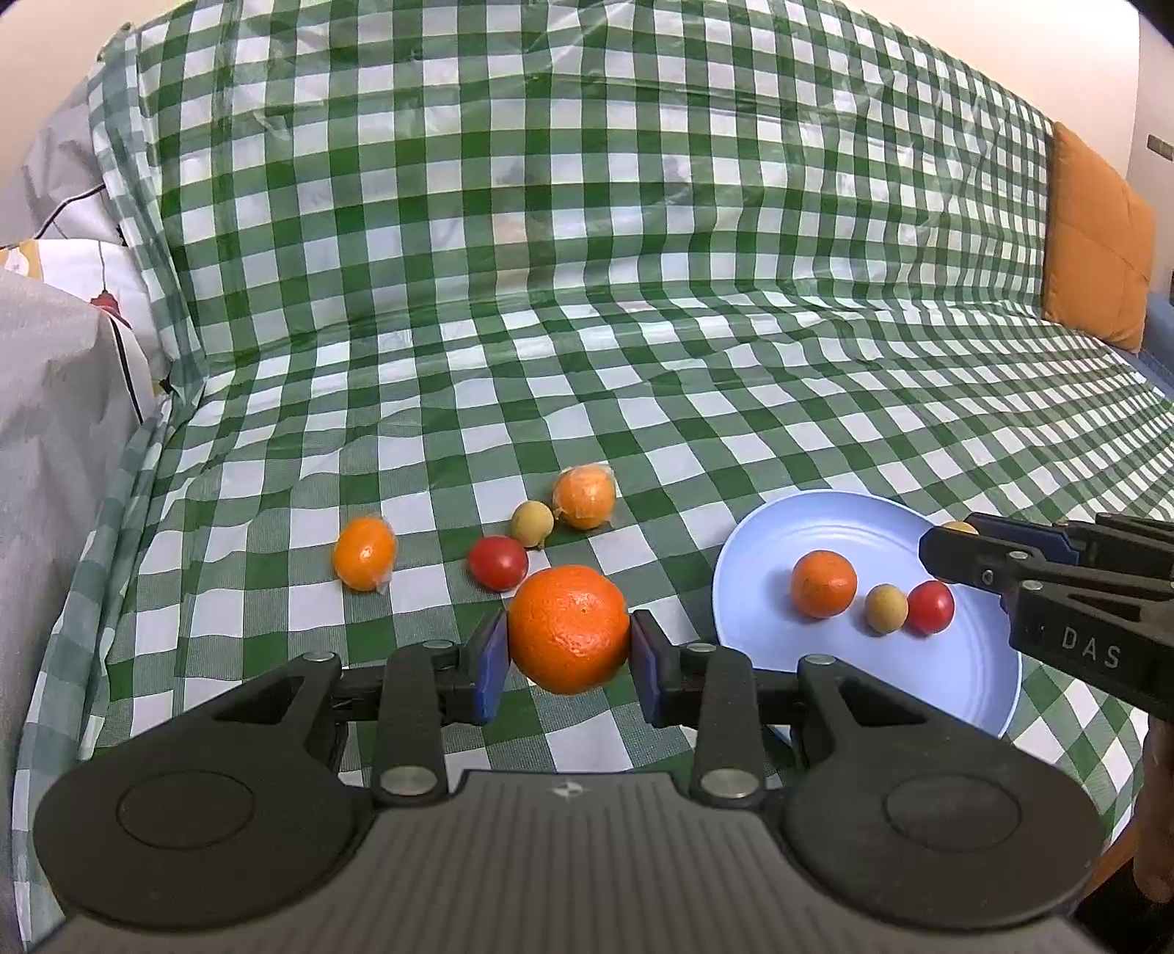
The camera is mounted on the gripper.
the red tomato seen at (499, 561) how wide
1.3in.
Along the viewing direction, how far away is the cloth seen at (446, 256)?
19.4in.
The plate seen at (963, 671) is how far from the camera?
9.8in.
